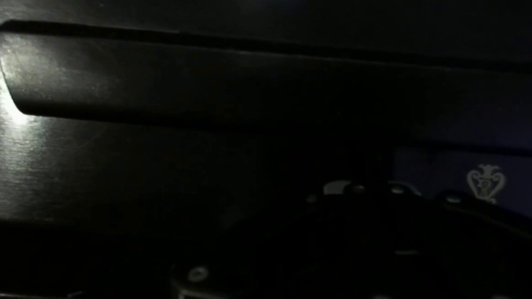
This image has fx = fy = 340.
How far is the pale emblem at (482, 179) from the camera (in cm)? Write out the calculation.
Physical size: about 2.1 cm
Edges: (468, 172), (502, 189)
Size in pixels = sqrt((502 - 468)^2 + (189 - 172)^2) = 38 px
Depth = focal length * physical size / size in pixels = 340 * 2.1 / 38 = 18.8 cm
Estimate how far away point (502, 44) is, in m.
0.16
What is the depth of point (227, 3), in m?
0.16
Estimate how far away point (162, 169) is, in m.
0.18
